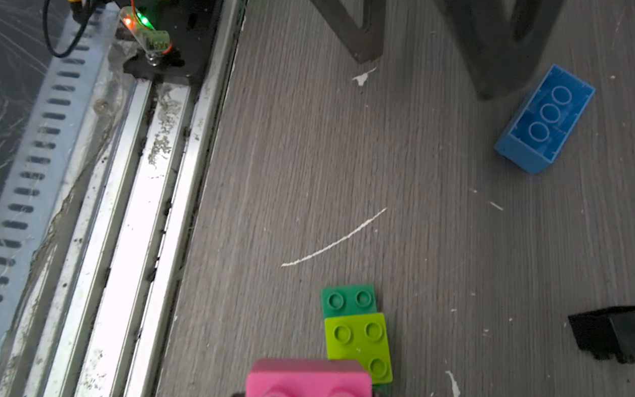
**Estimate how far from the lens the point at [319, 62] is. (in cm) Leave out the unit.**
27.0

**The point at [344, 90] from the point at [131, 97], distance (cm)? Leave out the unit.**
16.2

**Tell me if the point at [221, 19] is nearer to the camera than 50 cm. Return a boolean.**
true

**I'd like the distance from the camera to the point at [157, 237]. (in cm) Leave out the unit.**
23.2

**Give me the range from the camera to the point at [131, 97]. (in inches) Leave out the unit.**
10.3

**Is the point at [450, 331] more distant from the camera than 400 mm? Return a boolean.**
false

